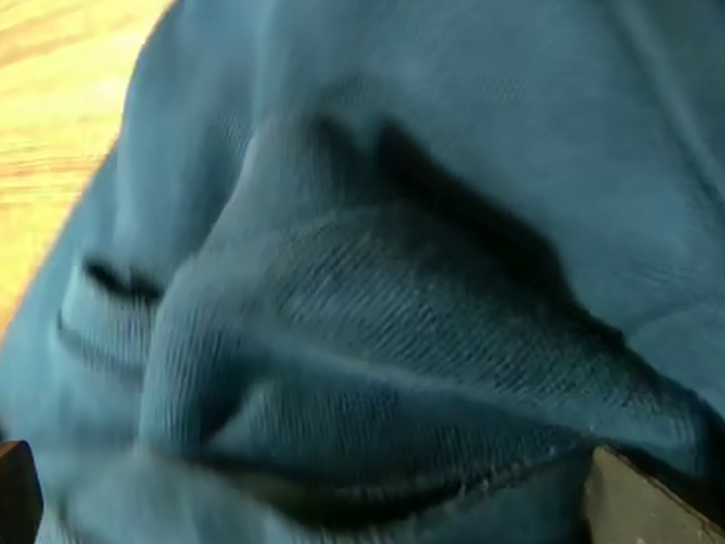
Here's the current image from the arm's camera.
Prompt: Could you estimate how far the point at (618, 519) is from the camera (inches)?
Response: Roughly 3.6 in.

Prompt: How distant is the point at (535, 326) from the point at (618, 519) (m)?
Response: Roughly 0.028 m.

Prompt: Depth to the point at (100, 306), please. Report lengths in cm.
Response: Roughly 17.3 cm.

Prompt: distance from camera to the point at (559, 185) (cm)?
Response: Roughly 10.3 cm.

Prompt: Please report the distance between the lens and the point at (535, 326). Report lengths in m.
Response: Roughly 0.095 m.

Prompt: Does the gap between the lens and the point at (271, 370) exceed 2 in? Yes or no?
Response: Yes.

